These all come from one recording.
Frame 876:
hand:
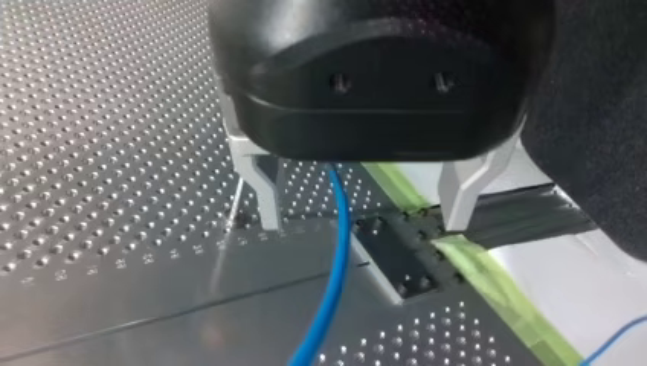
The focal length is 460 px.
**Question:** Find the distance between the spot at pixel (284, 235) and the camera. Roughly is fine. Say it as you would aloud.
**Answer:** Forty-three centimetres

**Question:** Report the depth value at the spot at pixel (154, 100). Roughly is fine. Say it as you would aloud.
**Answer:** Fifty-three centimetres

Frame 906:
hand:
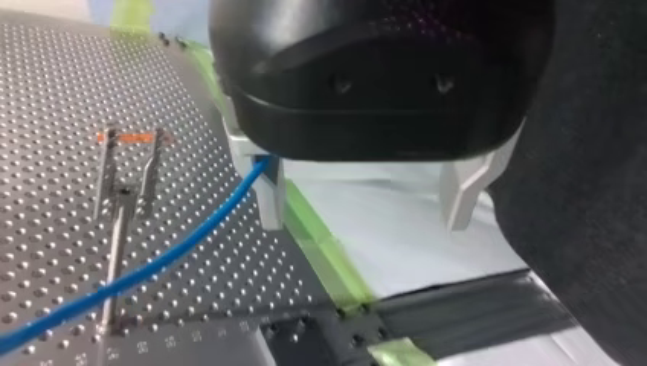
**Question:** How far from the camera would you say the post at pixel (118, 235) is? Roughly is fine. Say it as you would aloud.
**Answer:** Thirty centimetres

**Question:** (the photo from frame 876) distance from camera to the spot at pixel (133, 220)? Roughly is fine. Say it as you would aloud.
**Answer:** Thirty-nine centimetres

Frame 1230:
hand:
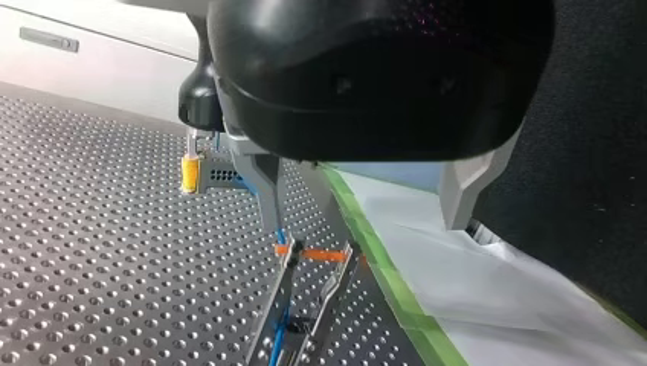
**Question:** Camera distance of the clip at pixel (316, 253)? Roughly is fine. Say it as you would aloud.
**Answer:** Nineteen centimetres

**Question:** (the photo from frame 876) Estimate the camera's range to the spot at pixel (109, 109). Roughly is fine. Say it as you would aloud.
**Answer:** Forty-nine centimetres

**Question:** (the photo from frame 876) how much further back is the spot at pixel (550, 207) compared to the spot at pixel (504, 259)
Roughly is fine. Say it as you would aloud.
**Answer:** Fifteen centimetres

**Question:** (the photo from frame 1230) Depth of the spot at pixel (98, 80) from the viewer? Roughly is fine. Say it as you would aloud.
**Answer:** One hundred thirteen centimetres

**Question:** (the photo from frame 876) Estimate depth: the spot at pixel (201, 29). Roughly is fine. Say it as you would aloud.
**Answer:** Seventy-one centimetres

